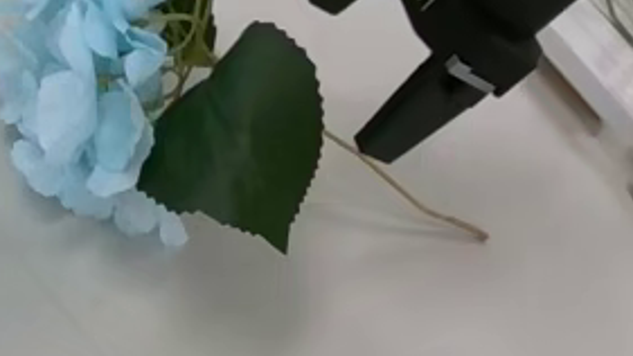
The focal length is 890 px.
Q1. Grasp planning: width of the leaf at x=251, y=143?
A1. 2.4 inches

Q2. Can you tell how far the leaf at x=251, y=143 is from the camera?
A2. 13.3 inches

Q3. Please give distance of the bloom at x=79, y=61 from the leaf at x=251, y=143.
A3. 2.8 inches

